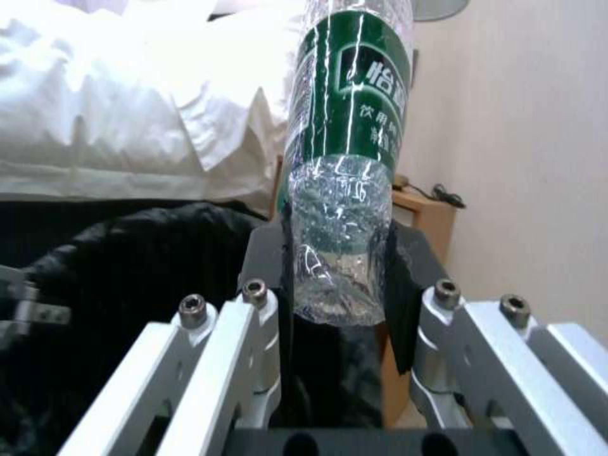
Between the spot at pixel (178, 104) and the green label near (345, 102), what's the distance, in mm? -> 599 millimetres
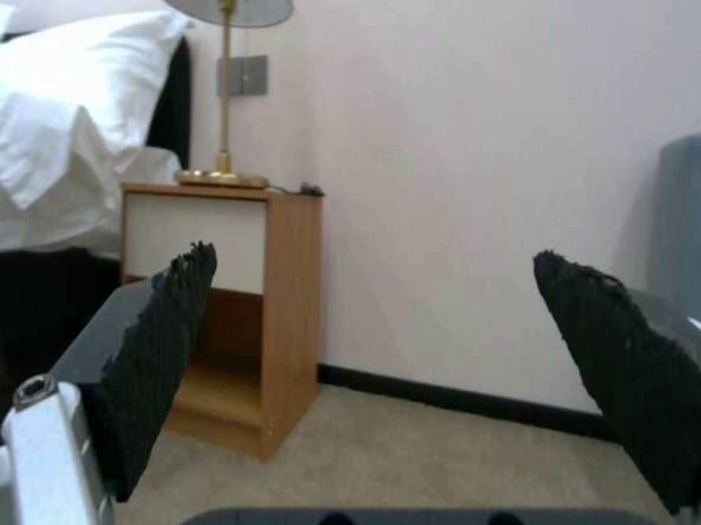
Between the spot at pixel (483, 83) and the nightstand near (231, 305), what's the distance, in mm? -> 871 millimetres
